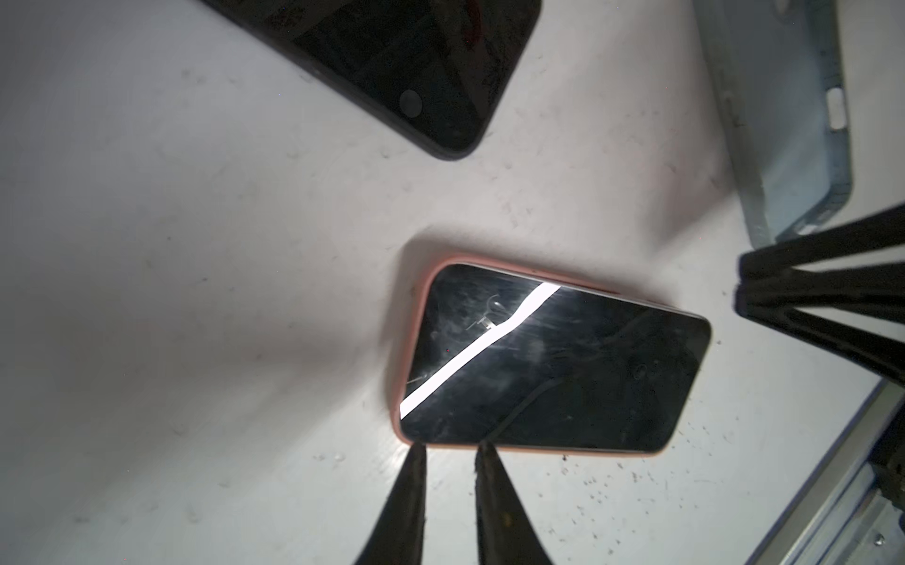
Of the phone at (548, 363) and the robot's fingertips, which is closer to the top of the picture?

the phone at (548, 363)

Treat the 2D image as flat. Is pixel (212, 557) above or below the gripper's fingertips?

below

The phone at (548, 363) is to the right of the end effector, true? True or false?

true

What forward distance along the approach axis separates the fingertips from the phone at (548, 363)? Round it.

5 cm

